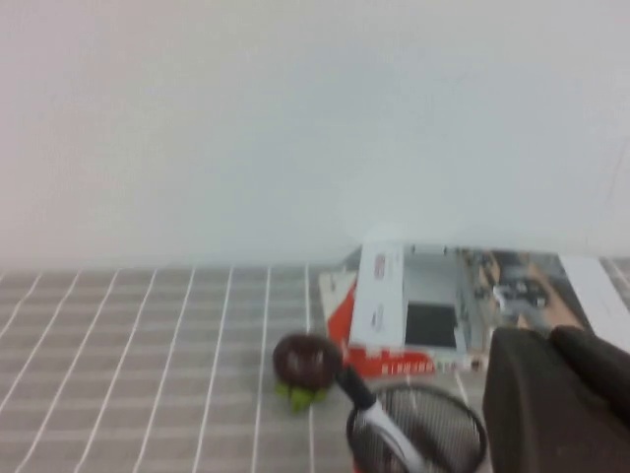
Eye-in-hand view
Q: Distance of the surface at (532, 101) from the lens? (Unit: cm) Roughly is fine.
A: 64 cm
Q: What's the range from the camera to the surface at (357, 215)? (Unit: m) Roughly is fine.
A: 0.72 m
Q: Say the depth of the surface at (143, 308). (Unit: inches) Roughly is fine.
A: 27 in
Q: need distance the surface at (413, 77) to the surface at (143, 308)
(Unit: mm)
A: 395 mm
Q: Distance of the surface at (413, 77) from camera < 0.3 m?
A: No
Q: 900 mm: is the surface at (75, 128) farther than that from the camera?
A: No
